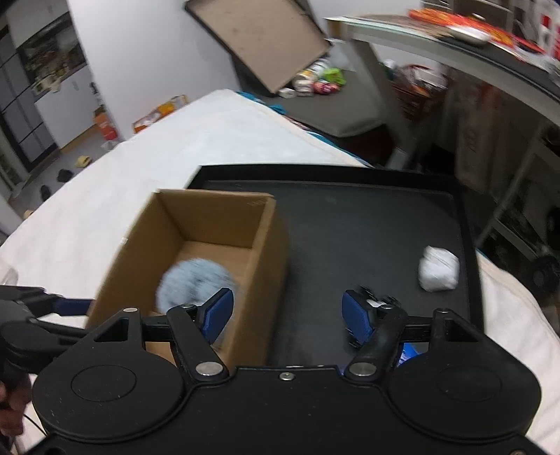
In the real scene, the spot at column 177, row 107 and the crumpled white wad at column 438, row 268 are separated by 155.8 cm, point to point.
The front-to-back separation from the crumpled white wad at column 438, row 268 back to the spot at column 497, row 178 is 20.4 cm.
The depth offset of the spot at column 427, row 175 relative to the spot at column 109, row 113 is -85.5 cm.
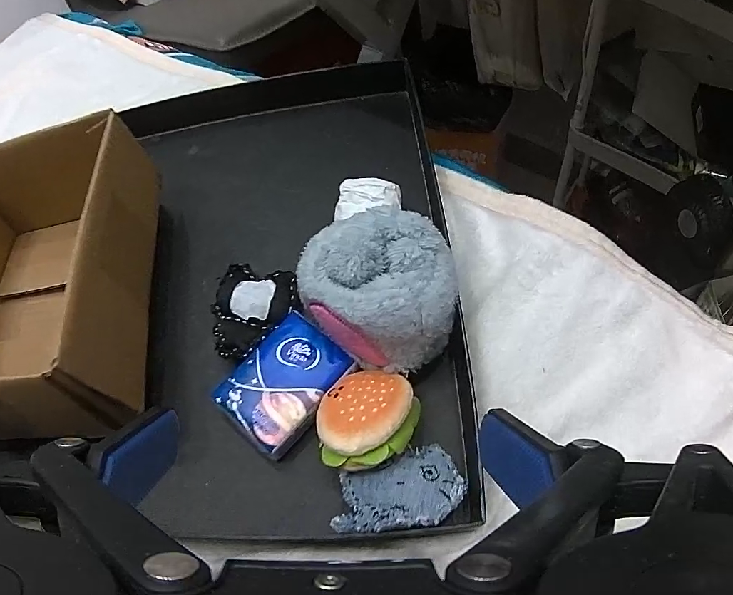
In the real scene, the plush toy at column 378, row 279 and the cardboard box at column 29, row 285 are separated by 27.7 cm, point to point.
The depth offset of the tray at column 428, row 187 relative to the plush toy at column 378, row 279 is 8.8 cm.
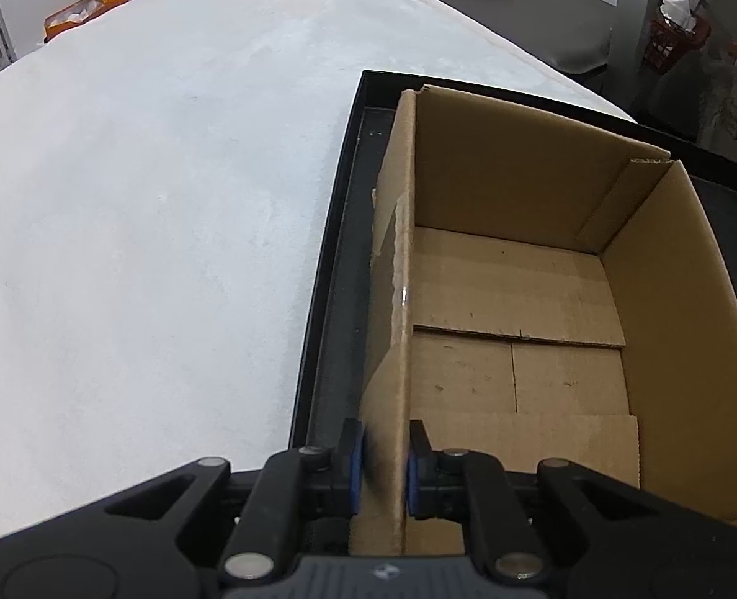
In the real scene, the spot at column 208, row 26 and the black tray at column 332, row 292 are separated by 36.1 cm, point to point.
